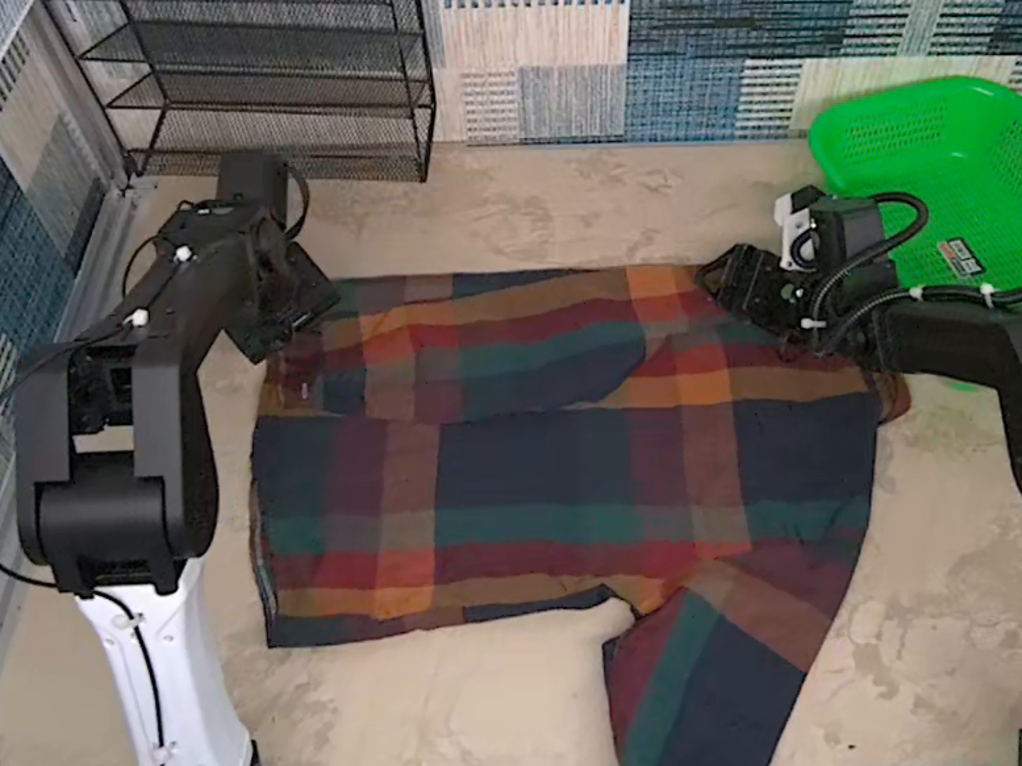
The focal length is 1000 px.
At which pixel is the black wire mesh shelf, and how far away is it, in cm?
(221, 26), 112.8 cm
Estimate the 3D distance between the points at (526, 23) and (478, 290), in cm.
31.3
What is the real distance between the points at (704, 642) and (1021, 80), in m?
0.789
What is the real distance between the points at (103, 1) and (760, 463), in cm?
85.1
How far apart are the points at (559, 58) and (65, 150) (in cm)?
58.6
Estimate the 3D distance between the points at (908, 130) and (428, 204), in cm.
57.9
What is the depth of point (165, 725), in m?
0.603
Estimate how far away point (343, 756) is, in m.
0.810
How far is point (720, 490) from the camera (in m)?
0.943
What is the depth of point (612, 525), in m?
0.917
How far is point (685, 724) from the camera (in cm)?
79.8
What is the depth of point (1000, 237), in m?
1.133
